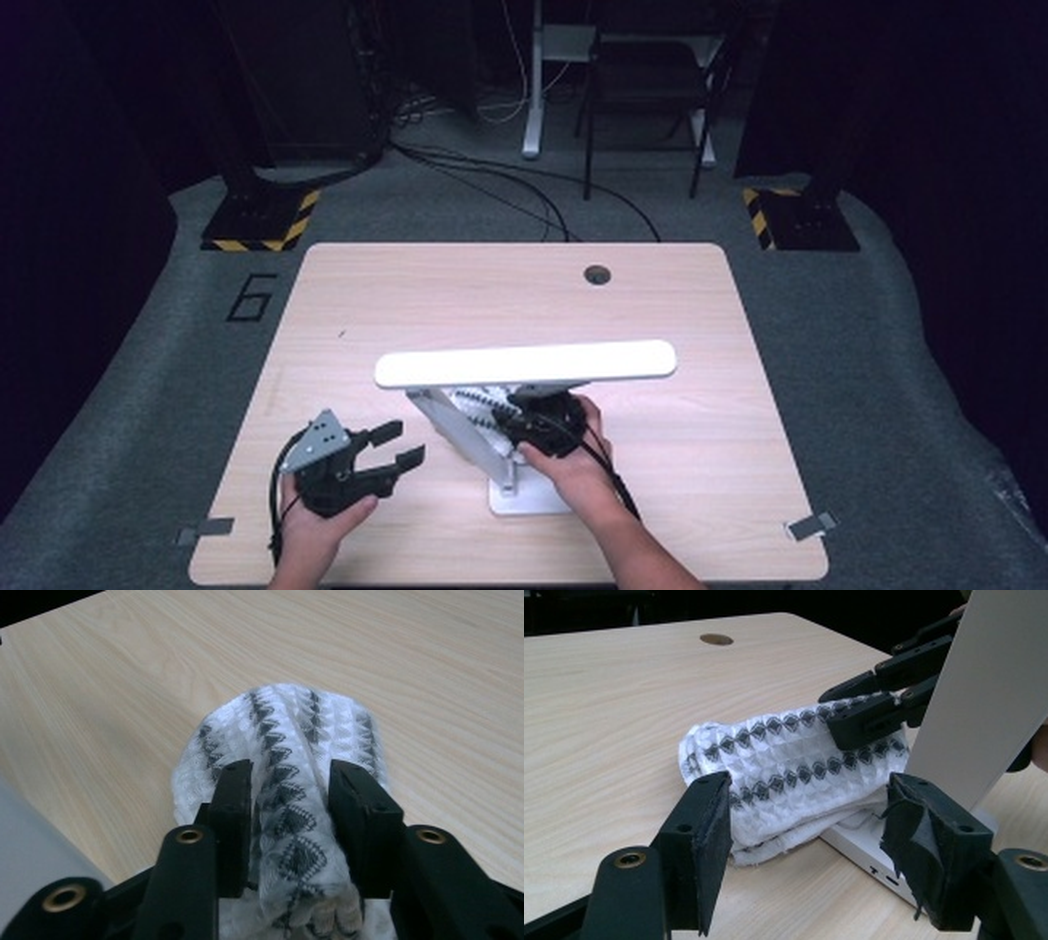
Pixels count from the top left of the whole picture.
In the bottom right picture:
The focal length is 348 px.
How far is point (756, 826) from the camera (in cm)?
20.1
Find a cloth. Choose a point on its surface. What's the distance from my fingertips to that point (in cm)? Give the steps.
Where the fingertips would meet: at (811, 802), depth ≈ 11.2 cm
Cloth: at (786, 768), depth ≈ 20.9 cm
Forward = object depth − fingertip depth = 20.9 − 11.2 = 9.7 cm
Right of the fingertips ≈ -0.6 cm
Down from the fingertips ≈ -1.4 cm
Total distance = √(forward² + right² + down²) = √(9.7² + (-0.6)² + (-1.4)²) = 9.8 cm
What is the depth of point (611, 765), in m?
0.262
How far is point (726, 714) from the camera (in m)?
0.352
